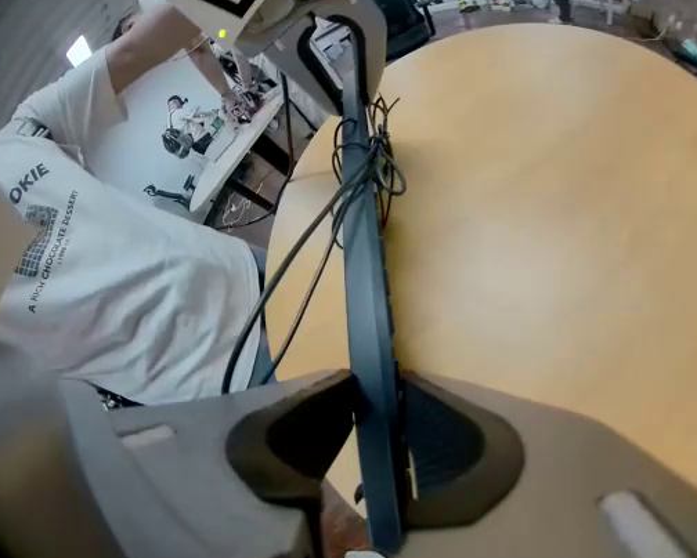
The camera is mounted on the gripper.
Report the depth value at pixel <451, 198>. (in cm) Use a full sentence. Along the camera's viewing axis, pixel <451, 198> is 20.9 cm out.
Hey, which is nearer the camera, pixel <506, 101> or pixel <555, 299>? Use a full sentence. Between pixel <506, 101> and pixel <555, 299>, the one that comes first in depth is pixel <555, 299>.
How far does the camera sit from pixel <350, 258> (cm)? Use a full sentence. From the viewpoint of this photo, pixel <350, 258> is 12.2 cm away.
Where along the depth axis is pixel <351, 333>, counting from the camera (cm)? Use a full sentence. The distance from the camera to pixel <351, 333> is 11.1 cm.
